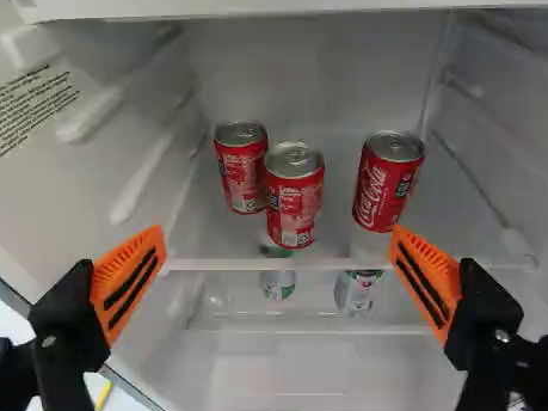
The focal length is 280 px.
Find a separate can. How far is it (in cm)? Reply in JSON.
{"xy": [386, 184], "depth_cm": 27.2}
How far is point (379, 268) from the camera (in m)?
0.29
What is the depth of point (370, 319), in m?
0.42
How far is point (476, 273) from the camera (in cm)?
12.1
